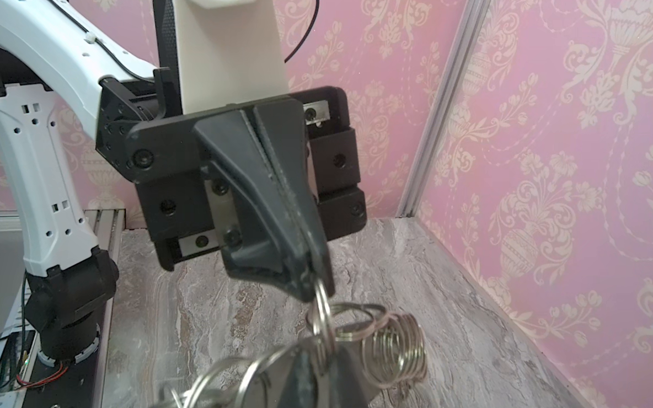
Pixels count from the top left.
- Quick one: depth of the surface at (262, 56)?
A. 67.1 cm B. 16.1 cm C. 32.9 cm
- B
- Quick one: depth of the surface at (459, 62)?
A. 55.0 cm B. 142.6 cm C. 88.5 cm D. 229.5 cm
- C
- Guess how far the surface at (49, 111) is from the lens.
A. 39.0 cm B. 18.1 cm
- A
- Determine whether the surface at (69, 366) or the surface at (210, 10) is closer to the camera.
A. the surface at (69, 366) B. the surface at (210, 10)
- B
